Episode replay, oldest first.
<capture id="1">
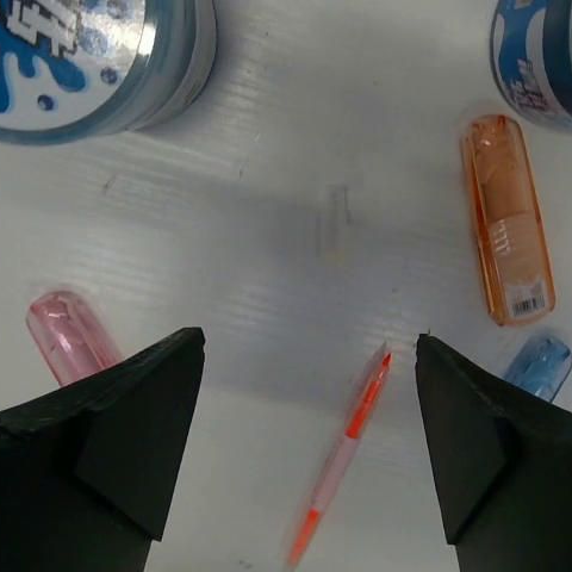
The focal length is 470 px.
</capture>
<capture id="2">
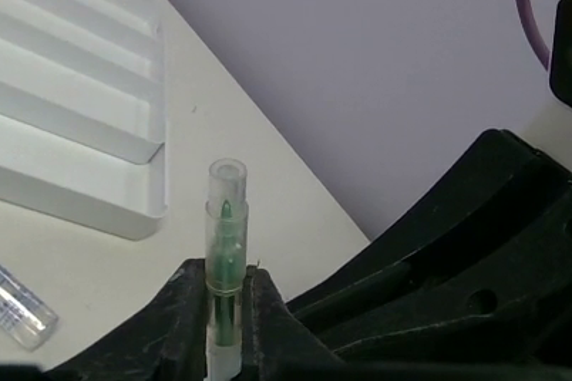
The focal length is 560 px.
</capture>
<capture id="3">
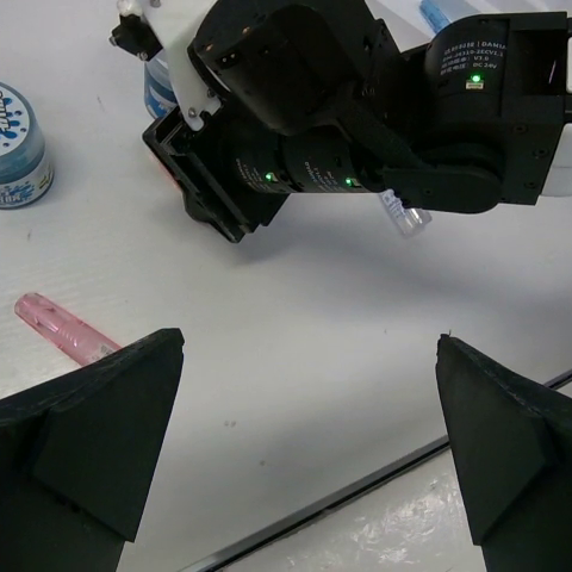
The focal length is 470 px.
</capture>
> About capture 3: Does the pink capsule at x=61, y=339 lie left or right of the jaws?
left
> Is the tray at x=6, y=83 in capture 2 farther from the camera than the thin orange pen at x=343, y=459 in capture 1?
yes
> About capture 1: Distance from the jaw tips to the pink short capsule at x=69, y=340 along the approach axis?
0.021 metres
